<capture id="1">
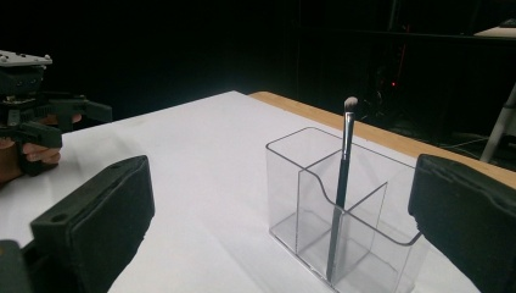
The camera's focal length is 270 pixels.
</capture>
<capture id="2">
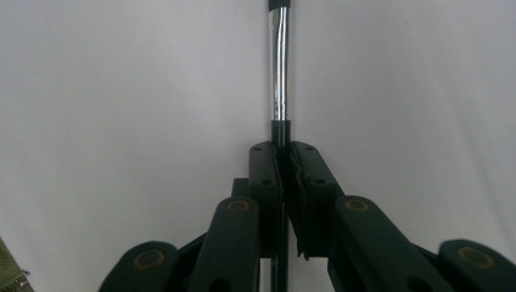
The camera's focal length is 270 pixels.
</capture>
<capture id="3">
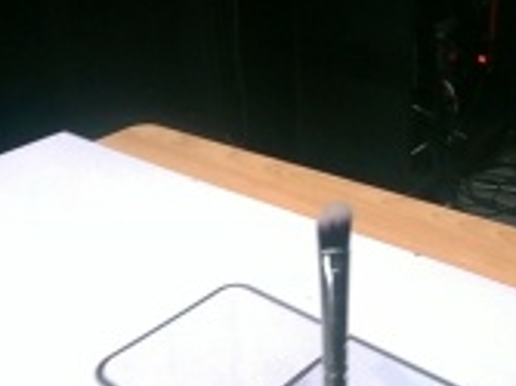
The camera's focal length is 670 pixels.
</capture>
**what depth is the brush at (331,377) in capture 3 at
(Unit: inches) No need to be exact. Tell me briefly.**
7 inches or so.

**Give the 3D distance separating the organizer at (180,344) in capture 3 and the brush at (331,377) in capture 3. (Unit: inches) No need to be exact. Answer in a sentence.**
It comes to 2 inches.

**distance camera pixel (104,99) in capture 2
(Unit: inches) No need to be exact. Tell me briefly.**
Around 4 inches.

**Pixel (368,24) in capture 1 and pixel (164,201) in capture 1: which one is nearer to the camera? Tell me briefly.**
Pixel (164,201) in capture 1, by the look of it.

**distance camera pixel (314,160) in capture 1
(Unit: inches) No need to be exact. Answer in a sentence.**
That's 10 inches.

